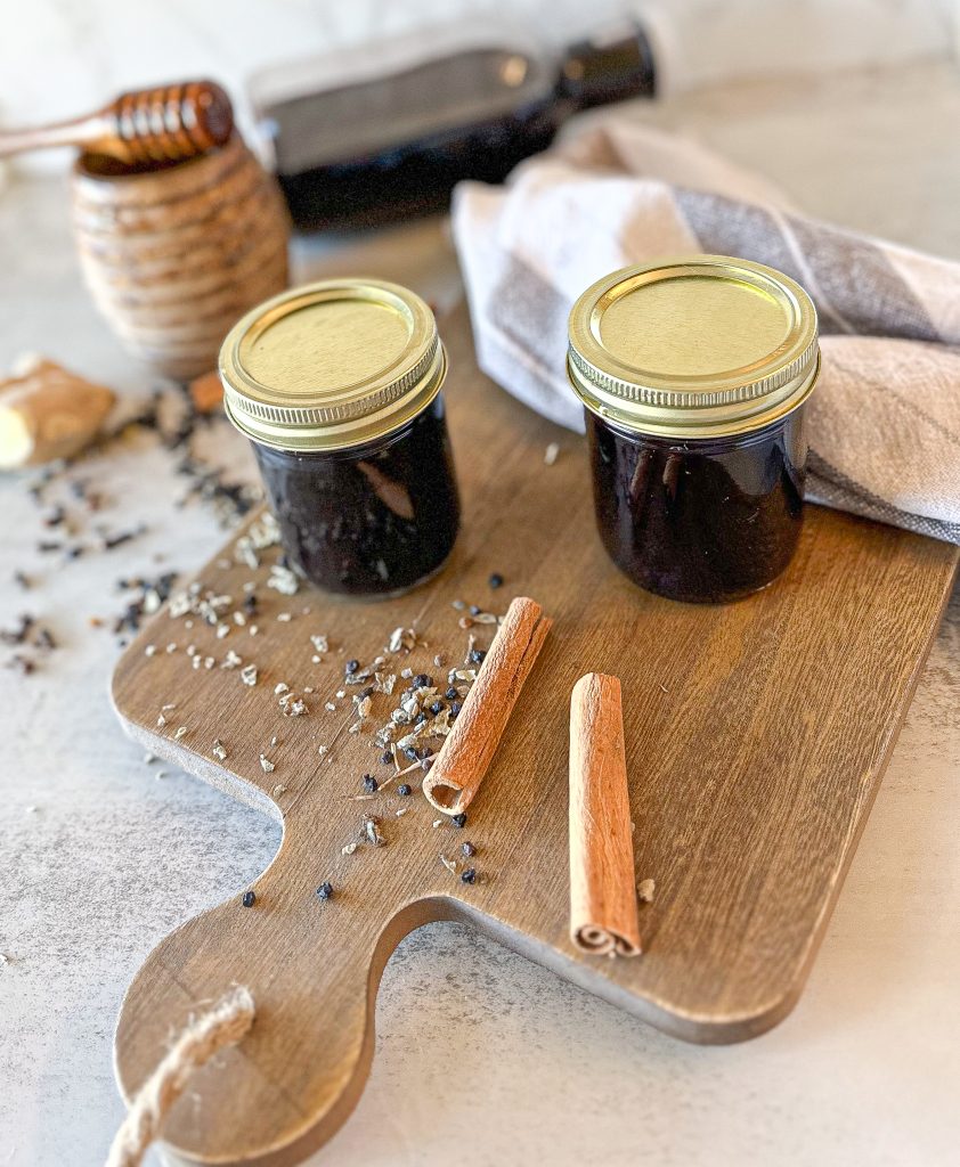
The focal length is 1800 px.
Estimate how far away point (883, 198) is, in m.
0.757
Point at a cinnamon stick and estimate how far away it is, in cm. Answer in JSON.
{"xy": [601, 824], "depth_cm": 50.9}
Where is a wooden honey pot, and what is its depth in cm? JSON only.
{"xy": [179, 250], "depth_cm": 68.9}
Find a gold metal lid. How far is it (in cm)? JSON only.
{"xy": [692, 347], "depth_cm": 52.7}
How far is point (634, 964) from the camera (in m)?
0.491
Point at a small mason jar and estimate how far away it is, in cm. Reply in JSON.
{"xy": [698, 422], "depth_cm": 51.5}
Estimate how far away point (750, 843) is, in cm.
51.1
